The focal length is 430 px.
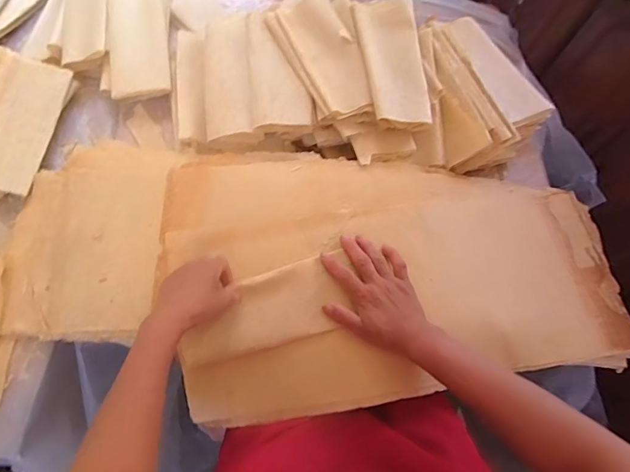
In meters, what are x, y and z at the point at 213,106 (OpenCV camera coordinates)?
(-0.175, -0.223, 0.726)

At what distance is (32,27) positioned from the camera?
0.855m

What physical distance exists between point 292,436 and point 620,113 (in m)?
1.144

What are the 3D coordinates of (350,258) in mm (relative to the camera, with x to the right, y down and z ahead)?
(48, 32, 609)

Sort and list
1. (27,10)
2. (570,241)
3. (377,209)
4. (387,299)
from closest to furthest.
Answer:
(387,299) < (377,209) < (570,241) < (27,10)

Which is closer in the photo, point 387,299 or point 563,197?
point 387,299

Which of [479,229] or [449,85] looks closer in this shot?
[479,229]

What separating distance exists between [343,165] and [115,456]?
508mm

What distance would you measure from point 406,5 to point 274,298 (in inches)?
24.28

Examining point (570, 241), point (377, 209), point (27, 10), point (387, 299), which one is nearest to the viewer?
point (387, 299)

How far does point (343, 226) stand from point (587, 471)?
0.387 m

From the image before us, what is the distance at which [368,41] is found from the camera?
767mm

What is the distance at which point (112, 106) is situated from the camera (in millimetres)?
779

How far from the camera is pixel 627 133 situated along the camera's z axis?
43.07 inches

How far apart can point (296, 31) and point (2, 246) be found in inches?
24.17

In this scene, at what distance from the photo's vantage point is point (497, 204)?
2.411ft

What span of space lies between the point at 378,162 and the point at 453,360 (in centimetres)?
34.4

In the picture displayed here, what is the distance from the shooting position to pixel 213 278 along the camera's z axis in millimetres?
526

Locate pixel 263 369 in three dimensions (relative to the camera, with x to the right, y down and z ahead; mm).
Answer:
(-68, 174, 557)

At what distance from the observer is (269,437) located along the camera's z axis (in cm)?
52.7

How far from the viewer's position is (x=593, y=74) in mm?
1166

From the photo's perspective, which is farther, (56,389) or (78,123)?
(78,123)

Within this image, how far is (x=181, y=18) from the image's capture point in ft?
2.849
